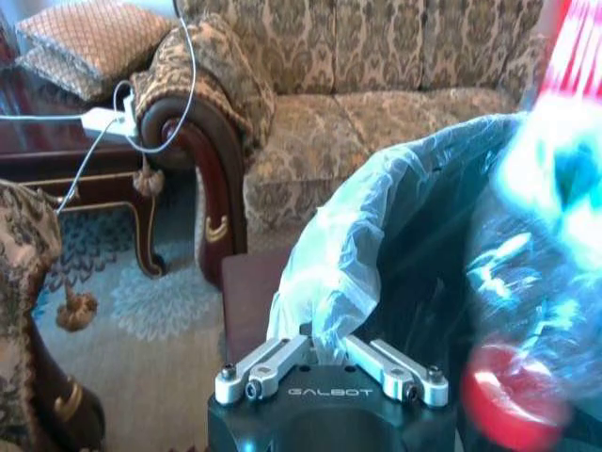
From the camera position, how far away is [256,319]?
0.619 m

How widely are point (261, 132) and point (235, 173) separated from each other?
16.2 cm

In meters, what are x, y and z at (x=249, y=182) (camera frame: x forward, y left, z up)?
(1.108, 0.199, 0.123)

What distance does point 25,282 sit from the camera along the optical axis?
21.30 inches

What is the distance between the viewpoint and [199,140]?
101.0cm

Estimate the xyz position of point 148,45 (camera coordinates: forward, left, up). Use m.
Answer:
(1.277, 0.656, 0.570)

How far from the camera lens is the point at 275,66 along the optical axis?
1477 mm

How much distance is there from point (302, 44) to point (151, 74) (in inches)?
29.00

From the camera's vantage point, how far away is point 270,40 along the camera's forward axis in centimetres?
144.1

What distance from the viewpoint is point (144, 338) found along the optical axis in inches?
45.69

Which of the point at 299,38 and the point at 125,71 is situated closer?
the point at 125,71

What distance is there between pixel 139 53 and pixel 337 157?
0.870 m

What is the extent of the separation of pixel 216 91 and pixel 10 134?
709 millimetres

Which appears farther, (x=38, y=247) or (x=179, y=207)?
(x=179, y=207)

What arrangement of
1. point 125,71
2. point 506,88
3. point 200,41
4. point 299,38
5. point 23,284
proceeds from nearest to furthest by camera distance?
1. point 23,284
2. point 200,41
3. point 125,71
4. point 299,38
5. point 506,88

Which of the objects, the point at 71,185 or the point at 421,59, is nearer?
the point at 71,185

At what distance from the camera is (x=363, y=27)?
5.087 feet

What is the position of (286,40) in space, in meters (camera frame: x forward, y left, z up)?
(1.460, 0.088, 0.670)

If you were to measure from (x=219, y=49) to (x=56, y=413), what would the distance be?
2.975 ft

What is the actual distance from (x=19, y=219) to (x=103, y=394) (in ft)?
2.146

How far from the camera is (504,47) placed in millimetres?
1756

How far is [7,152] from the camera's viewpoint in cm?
98.2

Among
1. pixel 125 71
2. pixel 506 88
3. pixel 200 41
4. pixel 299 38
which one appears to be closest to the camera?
pixel 200 41
